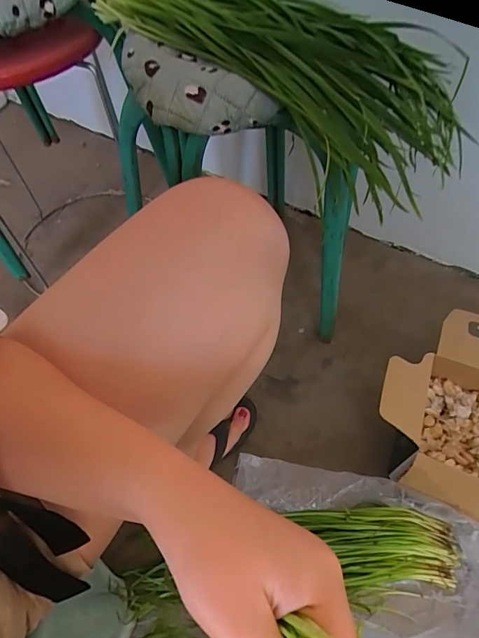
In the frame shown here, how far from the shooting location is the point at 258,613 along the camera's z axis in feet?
0.51

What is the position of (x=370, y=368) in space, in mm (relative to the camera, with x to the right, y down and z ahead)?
(242, 93, 712)

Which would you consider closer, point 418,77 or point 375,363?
point 418,77

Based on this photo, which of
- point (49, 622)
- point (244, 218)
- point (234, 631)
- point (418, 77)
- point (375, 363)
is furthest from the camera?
point (375, 363)

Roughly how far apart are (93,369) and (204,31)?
37.5cm

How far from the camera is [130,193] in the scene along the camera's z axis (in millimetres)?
613

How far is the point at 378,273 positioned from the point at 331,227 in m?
0.35

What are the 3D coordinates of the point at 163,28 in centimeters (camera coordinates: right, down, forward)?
(-8.5, -32.4, 46.9)

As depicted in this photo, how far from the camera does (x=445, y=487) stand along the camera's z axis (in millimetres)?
494

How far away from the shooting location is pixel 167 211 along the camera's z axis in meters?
0.33

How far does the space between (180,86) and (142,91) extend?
0.04m

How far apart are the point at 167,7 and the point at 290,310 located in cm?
51.8

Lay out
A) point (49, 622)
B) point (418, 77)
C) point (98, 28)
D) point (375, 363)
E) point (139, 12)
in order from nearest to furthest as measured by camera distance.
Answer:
1. point (49, 622)
2. point (418, 77)
3. point (139, 12)
4. point (98, 28)
5. point (375, 363)

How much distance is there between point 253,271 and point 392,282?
59.4 cm

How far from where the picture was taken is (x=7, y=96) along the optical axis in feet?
3.99

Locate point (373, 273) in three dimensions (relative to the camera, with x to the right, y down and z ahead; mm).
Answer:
(291, -97, 852)

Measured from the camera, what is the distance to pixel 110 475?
0.21 metres

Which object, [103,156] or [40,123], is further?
[103,156]

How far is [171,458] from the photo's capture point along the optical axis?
0.21 metres

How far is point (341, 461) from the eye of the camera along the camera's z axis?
0.63 metres

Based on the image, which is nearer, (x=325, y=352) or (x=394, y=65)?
(x=394, y=65)

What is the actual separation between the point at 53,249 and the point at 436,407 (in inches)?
33.72

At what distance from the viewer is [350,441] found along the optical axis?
63.8cm
